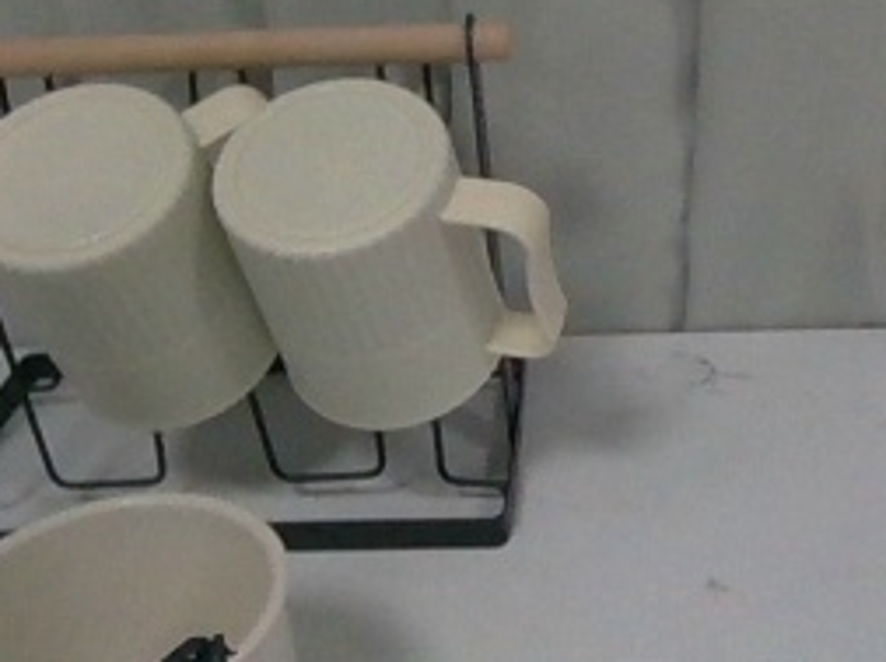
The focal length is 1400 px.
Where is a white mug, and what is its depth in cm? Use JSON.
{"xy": [82, 194], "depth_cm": 42.5}
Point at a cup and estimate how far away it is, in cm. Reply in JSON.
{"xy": [355, 218], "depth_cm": 42.1}
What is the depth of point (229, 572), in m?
0.405
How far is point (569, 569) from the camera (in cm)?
50.9
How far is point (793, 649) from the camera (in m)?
0.471
